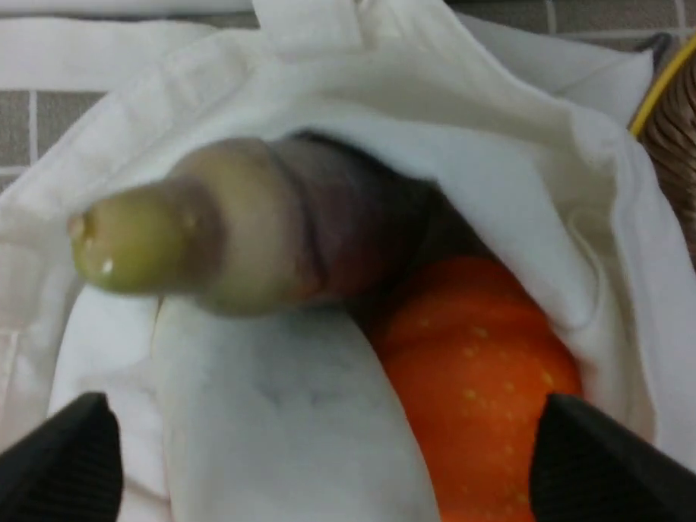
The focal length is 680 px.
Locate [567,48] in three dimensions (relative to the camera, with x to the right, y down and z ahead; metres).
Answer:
(0.078, -0.076, 0.253)

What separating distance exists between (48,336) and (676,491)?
209 millimetres

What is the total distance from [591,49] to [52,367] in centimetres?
22.2

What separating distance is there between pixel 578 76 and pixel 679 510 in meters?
0.201

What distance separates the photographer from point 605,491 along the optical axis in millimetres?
94

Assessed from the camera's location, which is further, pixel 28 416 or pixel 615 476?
pixel 28 416

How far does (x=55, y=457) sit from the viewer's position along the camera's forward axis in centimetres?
9.1

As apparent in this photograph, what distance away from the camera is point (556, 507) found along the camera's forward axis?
4.32 inches

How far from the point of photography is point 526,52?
0.825 feet

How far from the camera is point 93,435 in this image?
0.339 ft

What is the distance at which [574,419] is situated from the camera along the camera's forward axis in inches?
4.11

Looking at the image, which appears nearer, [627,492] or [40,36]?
[627,492]

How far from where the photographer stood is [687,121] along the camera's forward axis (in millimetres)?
243

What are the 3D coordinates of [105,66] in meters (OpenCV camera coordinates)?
(-0.086, -0.069, 0.241)

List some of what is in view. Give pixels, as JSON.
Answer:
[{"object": "pumpkin", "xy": [477, 372]}, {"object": "white radish", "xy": [286, 433]}, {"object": "green-tipped purple eggplant", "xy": [255, 229]}]

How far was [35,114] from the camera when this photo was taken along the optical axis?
24.3 centimetres
